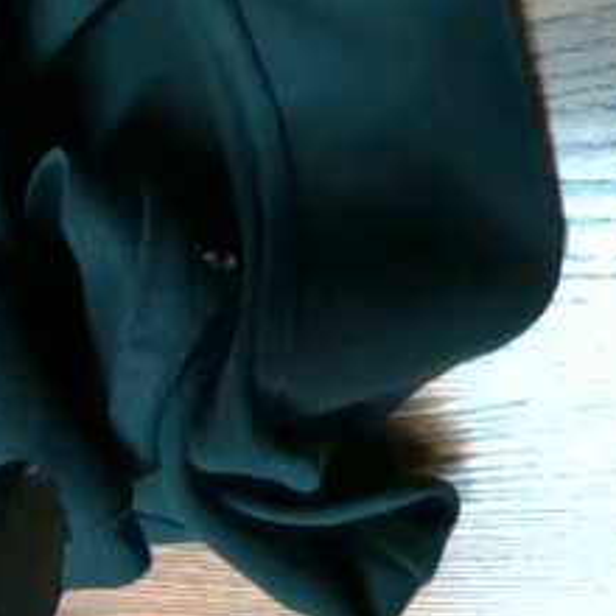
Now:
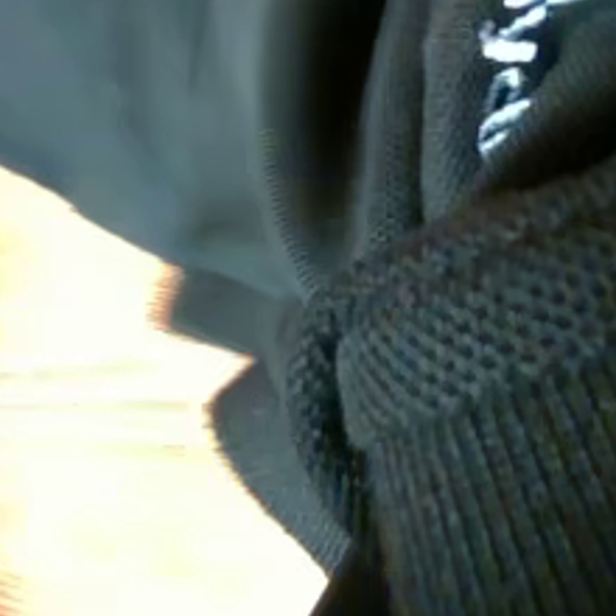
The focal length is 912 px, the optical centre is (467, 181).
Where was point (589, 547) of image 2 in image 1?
moved
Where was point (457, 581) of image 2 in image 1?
on the gripper
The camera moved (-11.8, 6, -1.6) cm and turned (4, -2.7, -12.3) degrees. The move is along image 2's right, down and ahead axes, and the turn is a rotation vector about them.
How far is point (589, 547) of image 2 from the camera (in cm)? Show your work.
Same point in image 1: it moved, so can't triangulate
Estimated depth ≈ 6.5 cm
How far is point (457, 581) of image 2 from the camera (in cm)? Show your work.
Same point in image 1: it moves with the camera, so can't triangulate
Estimated depth ≈ 6.5 cm
